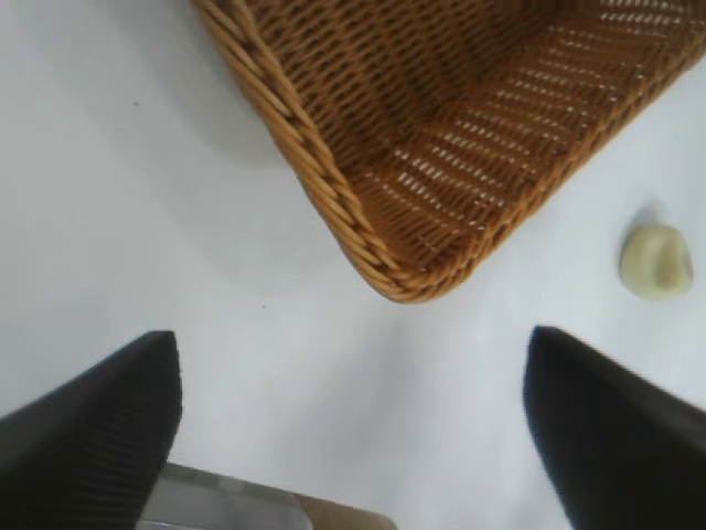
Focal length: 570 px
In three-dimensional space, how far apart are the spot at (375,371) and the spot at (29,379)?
18.9 cm
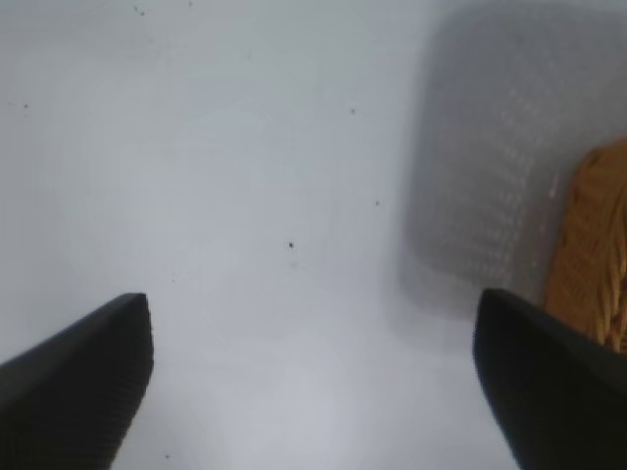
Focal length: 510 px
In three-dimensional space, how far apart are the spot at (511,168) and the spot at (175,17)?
18.9 cm
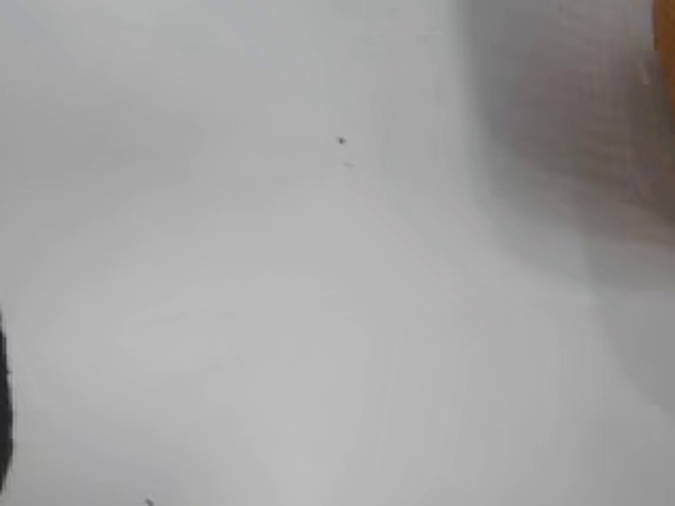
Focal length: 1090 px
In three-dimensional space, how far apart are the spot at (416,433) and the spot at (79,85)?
20.3 cm
